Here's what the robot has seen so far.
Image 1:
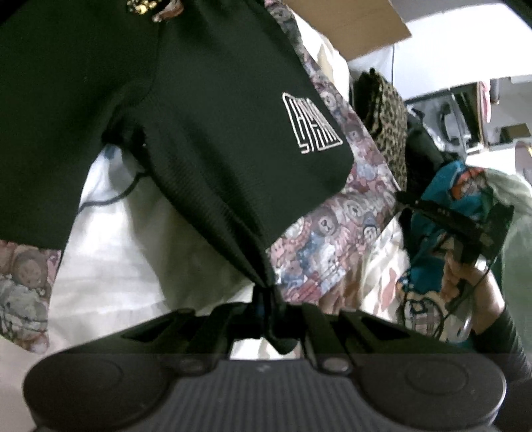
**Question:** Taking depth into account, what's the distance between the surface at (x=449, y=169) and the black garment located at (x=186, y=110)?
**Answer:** Approx. 644 mm

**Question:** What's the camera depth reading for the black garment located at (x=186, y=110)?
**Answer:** Approx. 171 mm

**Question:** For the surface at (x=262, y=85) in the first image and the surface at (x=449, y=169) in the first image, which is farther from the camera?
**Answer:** The surface at (x=449, y=169) in the first image

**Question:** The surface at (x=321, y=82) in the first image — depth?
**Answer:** Approx. 344 mm

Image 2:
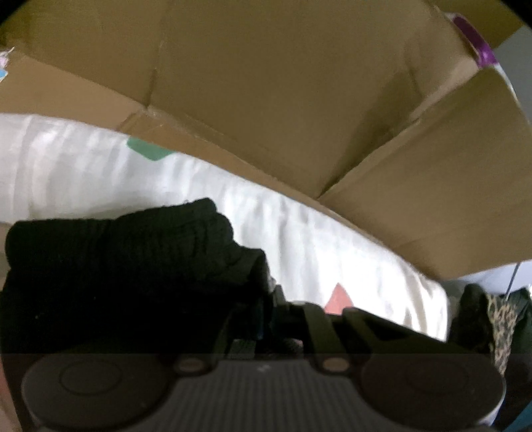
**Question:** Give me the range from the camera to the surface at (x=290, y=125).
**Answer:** Approx. 196 mm

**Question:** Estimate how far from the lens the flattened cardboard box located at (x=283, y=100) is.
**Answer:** Approx. 177 mm

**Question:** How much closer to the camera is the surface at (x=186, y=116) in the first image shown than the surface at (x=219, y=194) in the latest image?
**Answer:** 27 mm

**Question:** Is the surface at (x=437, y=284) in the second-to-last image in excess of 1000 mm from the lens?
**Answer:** No

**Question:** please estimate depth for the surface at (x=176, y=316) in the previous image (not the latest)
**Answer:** Approx. 85 mm

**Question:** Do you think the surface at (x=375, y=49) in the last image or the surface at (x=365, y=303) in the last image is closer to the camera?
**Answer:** The surface at (x=375, y=49) in the last image

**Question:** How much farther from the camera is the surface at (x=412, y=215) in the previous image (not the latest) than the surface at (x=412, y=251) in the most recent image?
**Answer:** 313 mm

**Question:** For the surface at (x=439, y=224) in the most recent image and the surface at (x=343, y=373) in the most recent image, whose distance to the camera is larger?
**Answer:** The surface at (x=439, y=224) in the most recent image

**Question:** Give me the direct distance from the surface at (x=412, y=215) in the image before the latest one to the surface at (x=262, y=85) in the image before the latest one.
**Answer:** Approx. 535 mm

